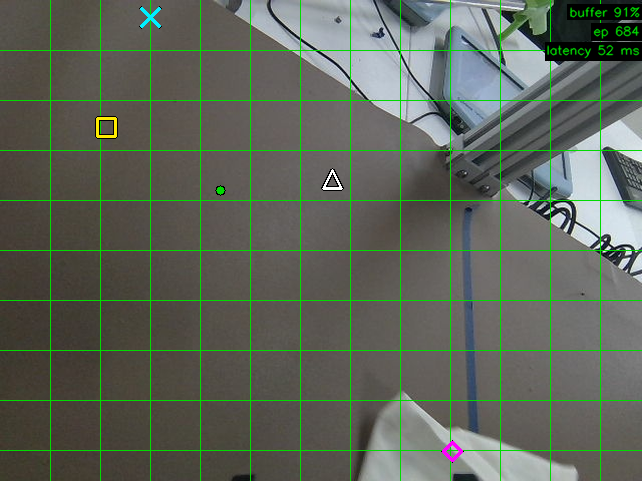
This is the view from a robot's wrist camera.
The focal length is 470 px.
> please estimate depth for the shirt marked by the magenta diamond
roughly 318mm
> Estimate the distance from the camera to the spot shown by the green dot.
roughly 300mm
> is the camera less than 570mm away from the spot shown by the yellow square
yes
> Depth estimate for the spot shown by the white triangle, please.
roughly 364mm
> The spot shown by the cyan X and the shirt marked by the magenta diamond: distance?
roughly 367mm
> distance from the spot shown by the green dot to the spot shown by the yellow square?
roughly 76mm
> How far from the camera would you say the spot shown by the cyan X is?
roughly 327mm
